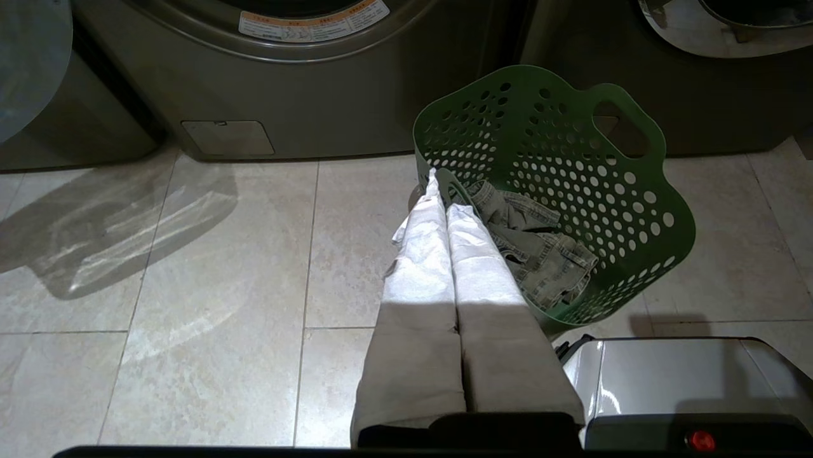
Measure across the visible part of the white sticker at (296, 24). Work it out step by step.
Physical size ≈ 22.7 cm
Edges: (239, 30), (384, 17)
Size in pixels = √((384 - 239)² + (30 - 17)²) = 146 px
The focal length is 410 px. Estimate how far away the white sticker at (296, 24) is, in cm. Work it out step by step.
Depth = focal length · physical size / size in pixels = 410 · 22.7 / 146 = 63.7 cm
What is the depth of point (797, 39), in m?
0.636
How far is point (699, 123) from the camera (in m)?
0.818
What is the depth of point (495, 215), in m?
0.792
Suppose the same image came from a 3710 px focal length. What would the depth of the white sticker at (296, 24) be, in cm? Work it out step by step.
Depth = focal length · physical size / size in pixels = 3710 · 22.7 / 146 = 576.8 cm
